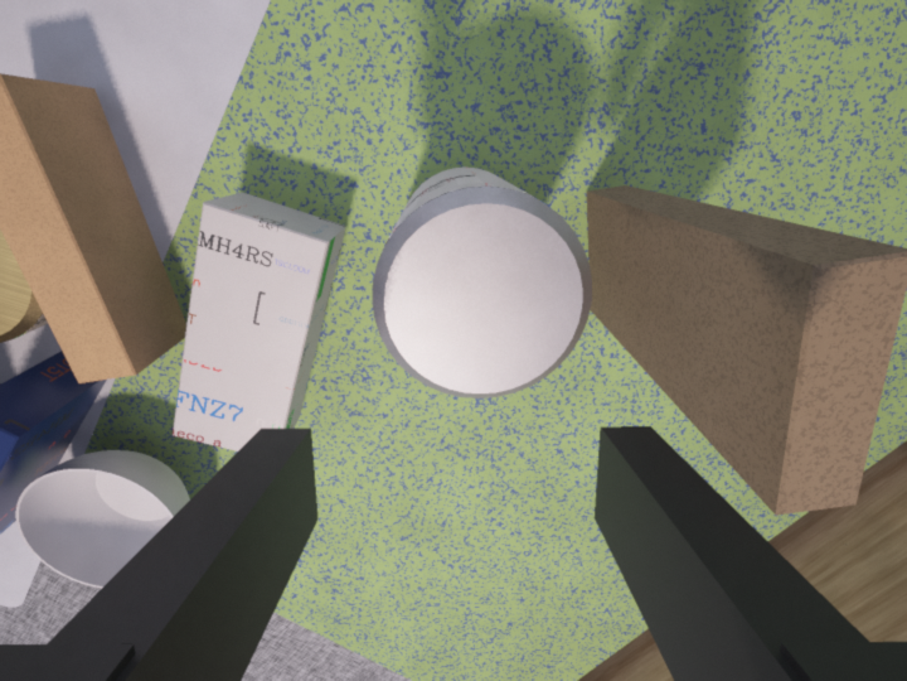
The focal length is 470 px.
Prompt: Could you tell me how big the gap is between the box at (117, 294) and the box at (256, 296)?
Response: 1.5 cm

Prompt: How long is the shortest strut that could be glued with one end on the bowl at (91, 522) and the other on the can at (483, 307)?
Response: 18.0 cm

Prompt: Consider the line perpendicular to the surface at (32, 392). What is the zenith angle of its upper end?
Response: 90 degrees

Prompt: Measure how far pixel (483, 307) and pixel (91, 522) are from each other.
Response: 30.9 cm

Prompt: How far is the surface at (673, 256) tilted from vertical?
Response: 0 degrees

